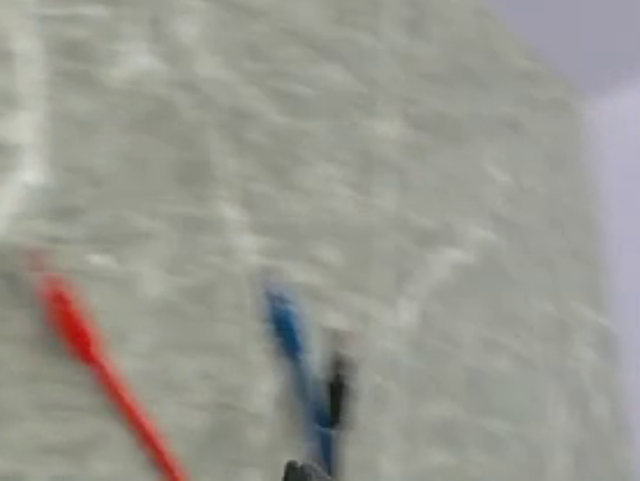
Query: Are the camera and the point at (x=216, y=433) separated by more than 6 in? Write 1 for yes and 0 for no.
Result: 1
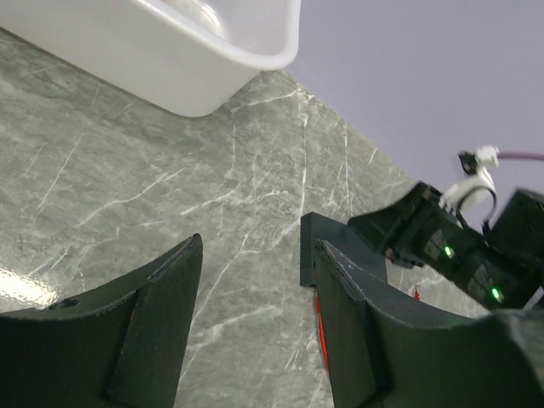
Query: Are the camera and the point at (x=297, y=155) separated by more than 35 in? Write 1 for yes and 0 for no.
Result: 0
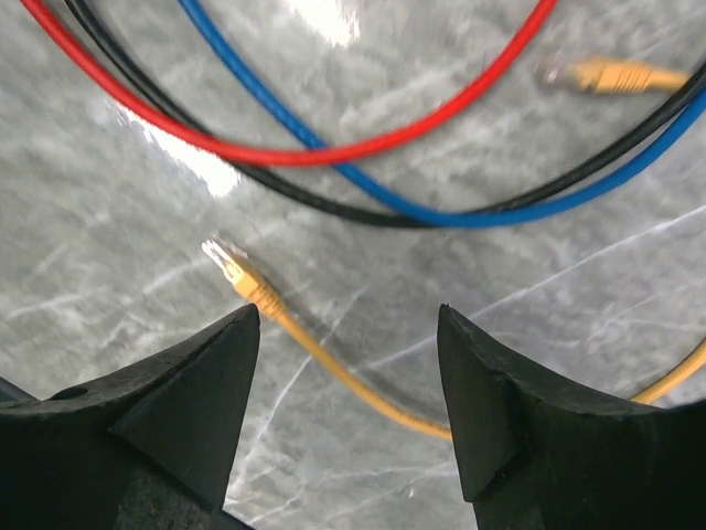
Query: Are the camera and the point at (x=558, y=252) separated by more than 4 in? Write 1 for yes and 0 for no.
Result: 1
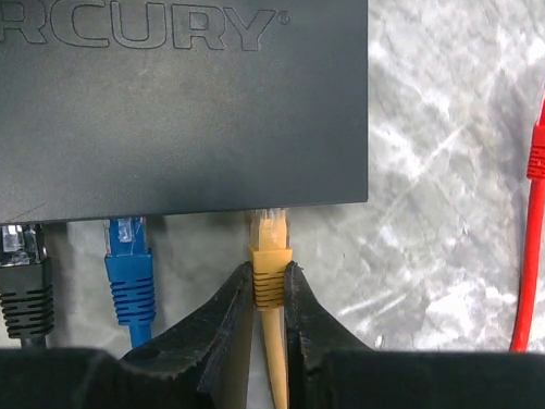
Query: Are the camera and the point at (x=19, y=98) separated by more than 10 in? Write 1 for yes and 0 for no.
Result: 0
